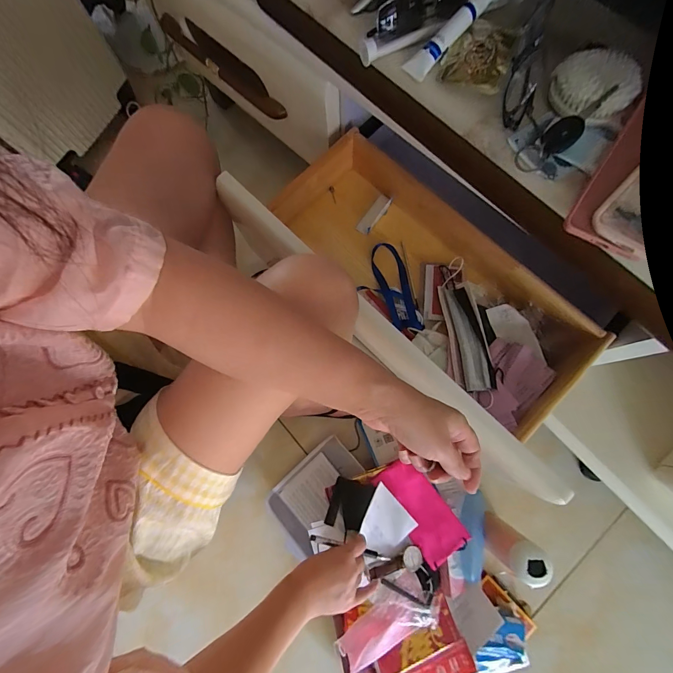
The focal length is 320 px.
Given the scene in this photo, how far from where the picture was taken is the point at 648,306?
23.59 inches

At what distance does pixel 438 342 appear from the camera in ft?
1.769

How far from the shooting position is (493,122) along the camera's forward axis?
34.6 centimetres

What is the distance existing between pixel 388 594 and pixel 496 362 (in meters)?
0.428

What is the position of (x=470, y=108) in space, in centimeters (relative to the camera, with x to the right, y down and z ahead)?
(14.6, -24.9, 35.1)

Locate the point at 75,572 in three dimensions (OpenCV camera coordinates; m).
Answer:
(-0.169, 0.152, 0.209)

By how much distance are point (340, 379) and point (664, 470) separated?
1.981 ft

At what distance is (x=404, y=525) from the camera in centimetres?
57.3

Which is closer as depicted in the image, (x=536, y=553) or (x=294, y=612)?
(x=294, y=612)

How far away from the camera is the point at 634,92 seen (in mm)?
311

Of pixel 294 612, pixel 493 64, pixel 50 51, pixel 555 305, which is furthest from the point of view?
pixel 50 51

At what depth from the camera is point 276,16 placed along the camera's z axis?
44.4 cm

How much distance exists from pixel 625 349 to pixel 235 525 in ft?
2.674

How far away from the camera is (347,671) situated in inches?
20.40

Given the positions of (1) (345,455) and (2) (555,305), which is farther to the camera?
(1) (345,455)

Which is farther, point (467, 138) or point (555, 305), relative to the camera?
point (555, 305)

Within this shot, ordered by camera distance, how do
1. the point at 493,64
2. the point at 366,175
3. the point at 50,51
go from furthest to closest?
the point at 50,51
the point at 366,175
the point at 493,64

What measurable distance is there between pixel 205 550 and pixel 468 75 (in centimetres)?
95.0

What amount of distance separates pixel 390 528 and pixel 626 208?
0.559 metres

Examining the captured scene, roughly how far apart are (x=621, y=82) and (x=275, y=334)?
40.4 centimetres

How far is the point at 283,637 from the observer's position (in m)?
0.369

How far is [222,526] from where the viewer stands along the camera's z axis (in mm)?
744

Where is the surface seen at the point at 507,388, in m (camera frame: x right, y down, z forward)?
(0.261, 0.079, 0.494)
